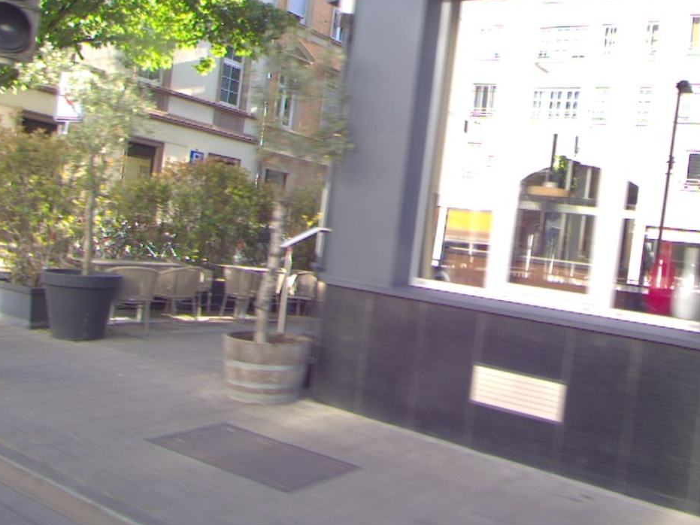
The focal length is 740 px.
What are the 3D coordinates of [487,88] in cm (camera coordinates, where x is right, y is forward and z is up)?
(129, 681, 156)

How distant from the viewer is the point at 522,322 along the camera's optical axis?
16.2 ft

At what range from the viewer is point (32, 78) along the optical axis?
839 cm

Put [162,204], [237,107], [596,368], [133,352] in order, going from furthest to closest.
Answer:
1. [237,107]
2. [162,204]
3. [133,352]
4. [596,368]

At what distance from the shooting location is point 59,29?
1605 cm

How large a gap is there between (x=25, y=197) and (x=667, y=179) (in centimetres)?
1340

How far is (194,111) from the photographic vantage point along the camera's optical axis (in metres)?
25.7

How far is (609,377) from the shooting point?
4525 mm

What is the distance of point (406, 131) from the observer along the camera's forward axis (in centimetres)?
575

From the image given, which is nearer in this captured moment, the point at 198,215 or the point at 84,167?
the point at 84,167

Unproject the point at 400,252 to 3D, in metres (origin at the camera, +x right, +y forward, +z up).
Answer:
(0.41, 5.81, 0.08)

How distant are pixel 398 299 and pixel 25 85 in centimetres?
503

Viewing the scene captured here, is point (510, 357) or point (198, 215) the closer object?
point (510, 357)

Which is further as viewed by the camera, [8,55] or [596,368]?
[8,55]

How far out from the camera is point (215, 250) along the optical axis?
1299 cm

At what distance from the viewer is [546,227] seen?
13.8 metres

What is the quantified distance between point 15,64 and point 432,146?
315 cm

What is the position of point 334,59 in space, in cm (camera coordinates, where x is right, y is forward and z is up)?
(-10, 604, 156)

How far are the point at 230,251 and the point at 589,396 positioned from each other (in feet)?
29.1

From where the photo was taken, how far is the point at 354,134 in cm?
608

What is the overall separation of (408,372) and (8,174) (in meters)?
5.47

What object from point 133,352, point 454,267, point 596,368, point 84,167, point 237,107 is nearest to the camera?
point 596,368

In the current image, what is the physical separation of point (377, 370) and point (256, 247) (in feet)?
25.3
